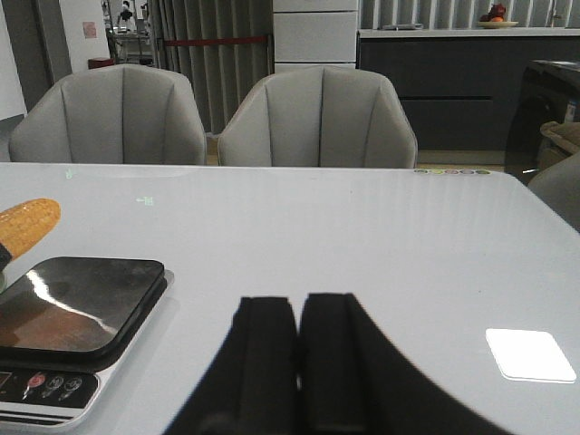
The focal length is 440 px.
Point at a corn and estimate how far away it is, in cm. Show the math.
Pixel: (25, 223)
Edge pixels: (18, 204), (39, 241)
Size in the image = √((39 − 18)² + (241 − 204)²) = 43 px
Physical size ≈ 3.4 cm
Depth = focal length × physical size / size in the image = 440 × 3.4 / 43 = 34.8 cm
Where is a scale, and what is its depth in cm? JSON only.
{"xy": [77, 303], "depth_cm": 39.7}
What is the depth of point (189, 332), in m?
0.415
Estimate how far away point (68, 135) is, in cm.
115.5
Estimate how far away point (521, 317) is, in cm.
42.8
